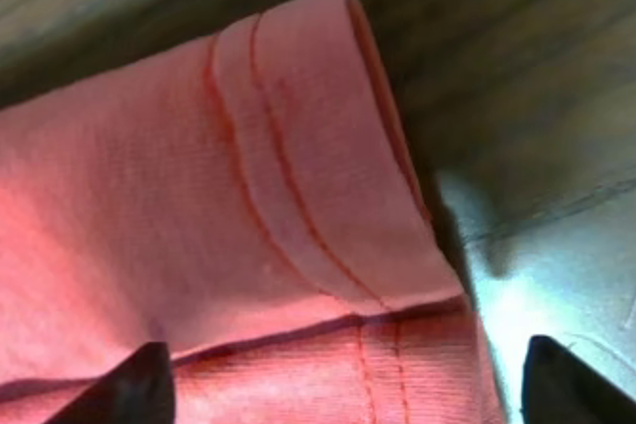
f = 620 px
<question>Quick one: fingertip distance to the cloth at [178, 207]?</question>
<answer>The cloth at [178, 207] is 3.8 cm away.</answer>
